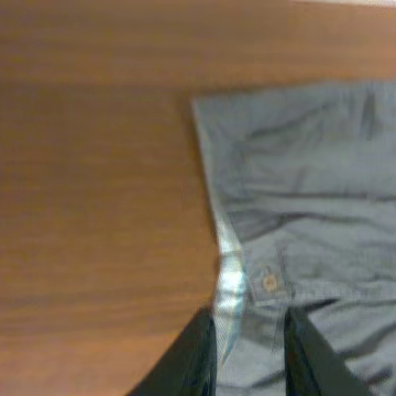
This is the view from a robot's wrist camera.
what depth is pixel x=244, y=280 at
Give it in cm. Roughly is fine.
38cm.
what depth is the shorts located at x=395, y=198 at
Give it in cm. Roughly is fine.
40cm.
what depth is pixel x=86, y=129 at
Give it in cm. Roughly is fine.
43cm.
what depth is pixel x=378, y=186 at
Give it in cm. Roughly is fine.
41cm.
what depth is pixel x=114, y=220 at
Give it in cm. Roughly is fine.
40cm.
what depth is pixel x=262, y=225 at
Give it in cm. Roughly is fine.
40cm.
